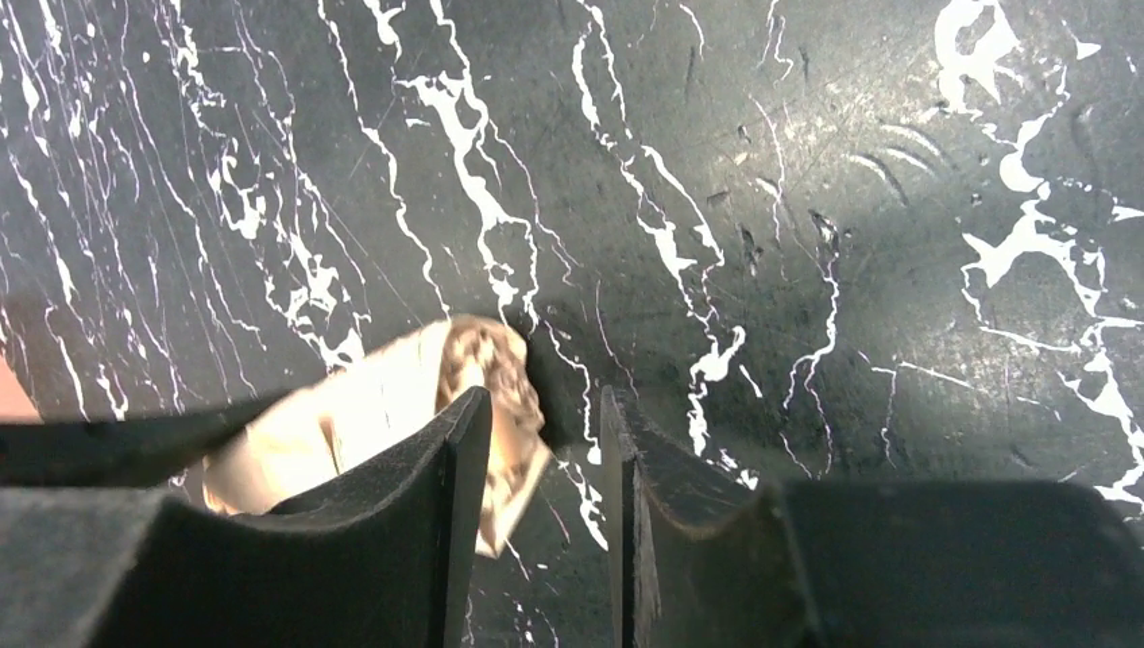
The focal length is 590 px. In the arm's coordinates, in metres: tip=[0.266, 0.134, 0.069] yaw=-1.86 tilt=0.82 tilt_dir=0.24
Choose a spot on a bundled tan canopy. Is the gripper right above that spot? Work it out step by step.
Bundled tan canopy: at (347, 417)
Where the gripper would land: (630, 353)
Error right in the picture: about -0.093 m
Error up in the picture: about -0.025 m
Picture right, in the arm's axes = (cos(yaw), sin(yaw)) = (cos(-1.86), sin(-1.86)) = (-0.285, -0.958)
Picture up, in the arm's axes = (-sin(yaw), cos(yaw)) = (0.958, -0.285)
Move = error right * picture right + error up * picture up = -0.093 * (-0.285, -0.958) + (-0.025) * (0.958, -0.285) = (0.003, 0.096) m
New position = tip + move = (0.266, 0.134) + (0.003, 0.096) = (0.269, 0.230) m
Distance to move = sqrt(0.003^2 + 0.096^2) = 0.096 m
Lined up (within 0.02 m)? 0.096 >= 0.02, so no
